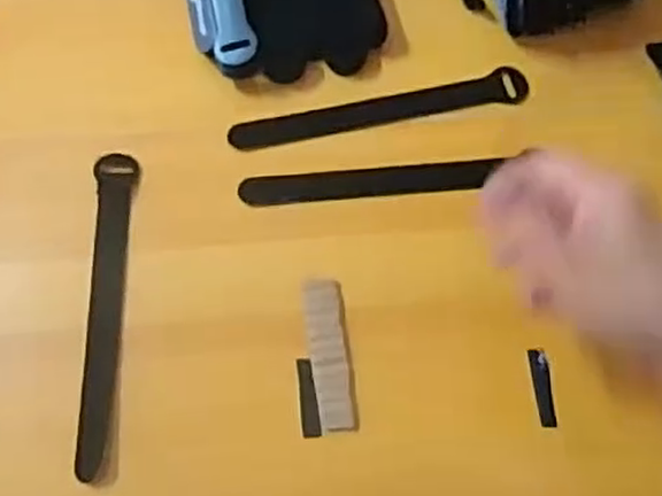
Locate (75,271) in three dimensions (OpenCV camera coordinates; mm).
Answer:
(-152, 14, 458)

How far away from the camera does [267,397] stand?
45.7 centimetres

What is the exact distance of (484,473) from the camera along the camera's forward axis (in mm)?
452

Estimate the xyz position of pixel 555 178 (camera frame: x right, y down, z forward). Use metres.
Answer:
(0.100, -0.031, 0.354)

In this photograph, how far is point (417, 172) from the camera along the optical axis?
1.627 ft

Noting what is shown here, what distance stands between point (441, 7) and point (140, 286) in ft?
0.927

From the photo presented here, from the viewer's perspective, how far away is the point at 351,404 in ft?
1.446

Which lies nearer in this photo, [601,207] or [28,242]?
[601,207]

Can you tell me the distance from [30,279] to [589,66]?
0.383 m

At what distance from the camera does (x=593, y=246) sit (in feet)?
1.116

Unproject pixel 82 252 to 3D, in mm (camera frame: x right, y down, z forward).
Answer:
(-149, 2, 463)

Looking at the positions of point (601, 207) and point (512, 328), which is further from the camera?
point (512, 328)

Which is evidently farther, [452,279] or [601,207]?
[452,279]

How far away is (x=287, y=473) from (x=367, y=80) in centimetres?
25.8

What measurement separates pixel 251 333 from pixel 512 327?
15.3cm

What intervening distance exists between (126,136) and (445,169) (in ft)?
0.668

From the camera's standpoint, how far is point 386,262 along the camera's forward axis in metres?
0.479

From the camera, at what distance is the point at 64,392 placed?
1.420ft

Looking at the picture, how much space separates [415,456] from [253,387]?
0.103 meters

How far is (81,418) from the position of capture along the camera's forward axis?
431mm

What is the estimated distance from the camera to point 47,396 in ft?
1.407
